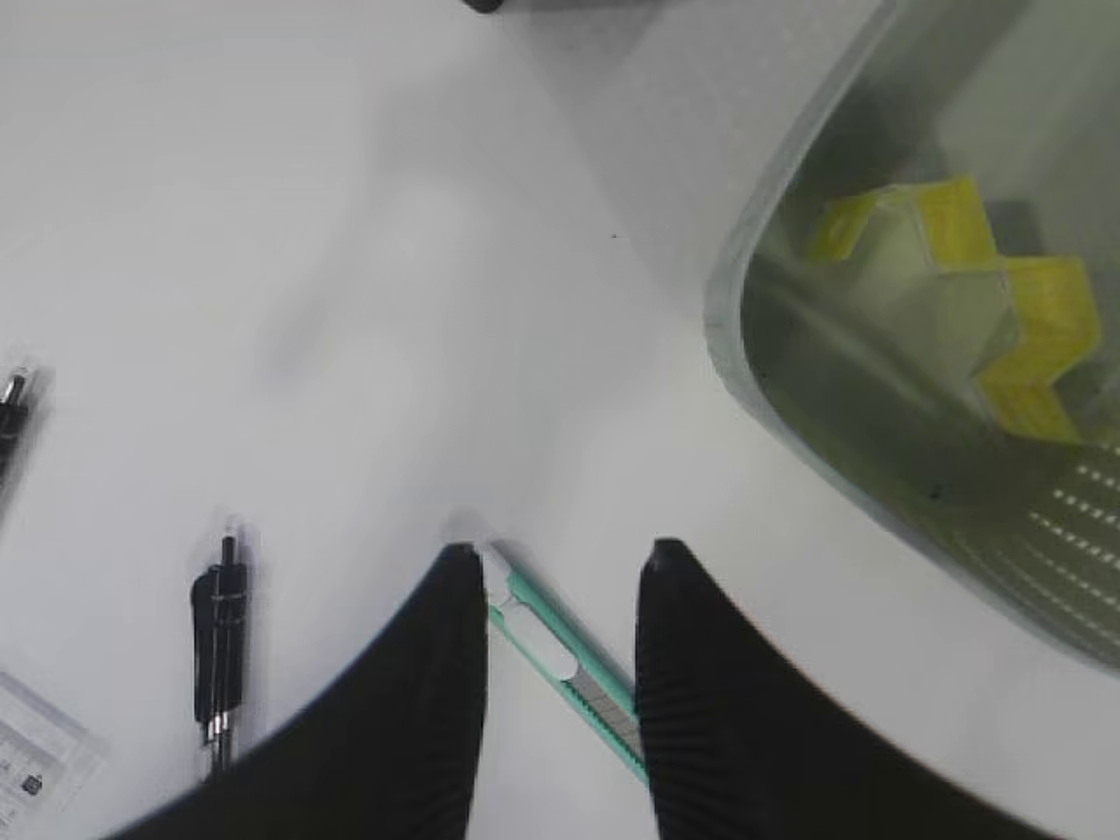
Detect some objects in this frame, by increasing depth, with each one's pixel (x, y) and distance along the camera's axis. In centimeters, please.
- teal pen: [532, 623], 25.9 cm
- black pen: [14, 401], 25.9 cm
- black pen: [219, 597], 26.0 cm
- gray plastic basket: [1019, 97], 26.9 cm

